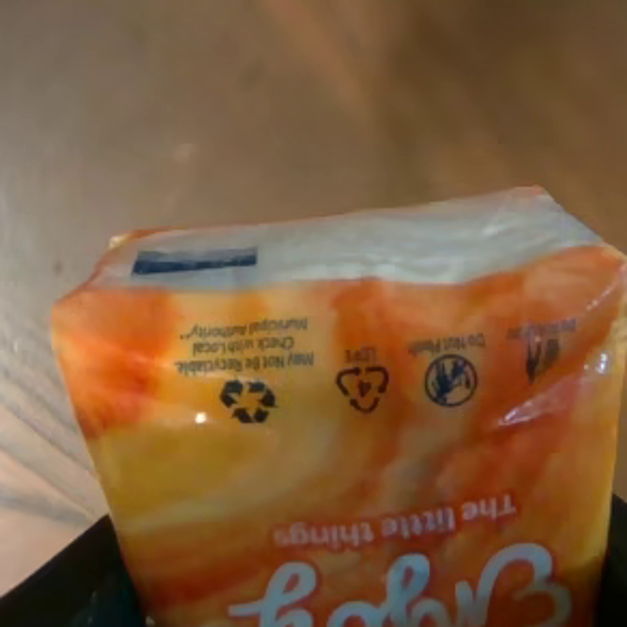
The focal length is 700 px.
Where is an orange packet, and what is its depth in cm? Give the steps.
Position in the image: (361, 430)
Edge pixels: (76, 415), (617, 415)
Apparent span = 617 − 76 = 541 px
Real span ≈ 5.1 cm
Depth = focal length × real span / apparent span = 700 × 5.1 / 541 = 6.6 cm
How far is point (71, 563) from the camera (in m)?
0.067
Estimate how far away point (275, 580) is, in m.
0.066
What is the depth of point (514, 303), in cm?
6.3
